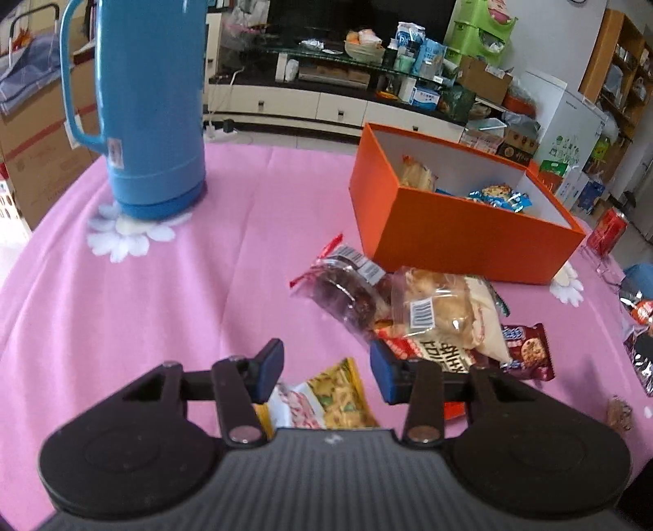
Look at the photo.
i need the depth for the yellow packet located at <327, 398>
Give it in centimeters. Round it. 20
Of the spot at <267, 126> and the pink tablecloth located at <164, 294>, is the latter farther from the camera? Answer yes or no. No.
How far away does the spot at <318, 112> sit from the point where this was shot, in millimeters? 1376
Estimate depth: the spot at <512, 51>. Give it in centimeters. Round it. 145
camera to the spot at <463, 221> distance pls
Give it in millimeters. 274
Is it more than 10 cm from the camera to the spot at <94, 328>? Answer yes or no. Yes.
